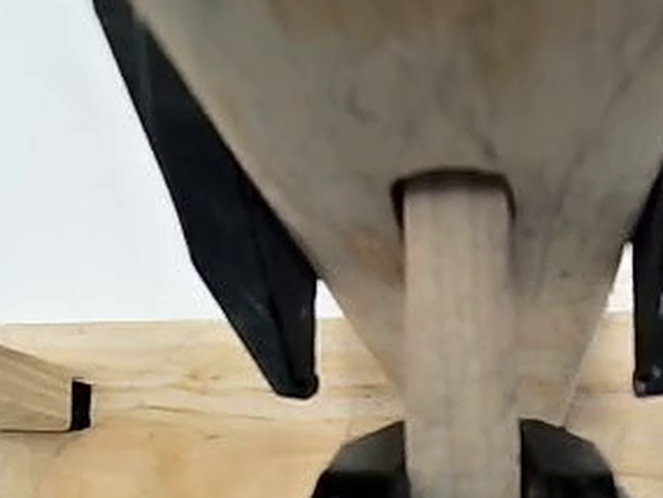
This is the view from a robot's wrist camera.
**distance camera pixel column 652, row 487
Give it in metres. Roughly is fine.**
Around 0.13 metres.

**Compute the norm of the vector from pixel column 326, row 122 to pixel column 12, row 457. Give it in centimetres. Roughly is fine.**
16 centimetres or so.

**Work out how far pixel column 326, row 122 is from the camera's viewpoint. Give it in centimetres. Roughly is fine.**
Somewhere near 7 centimetres.

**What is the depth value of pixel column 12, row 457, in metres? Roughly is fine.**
0.19 metres or so.

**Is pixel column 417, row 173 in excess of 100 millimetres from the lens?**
No.

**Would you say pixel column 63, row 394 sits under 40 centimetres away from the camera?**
Yes.

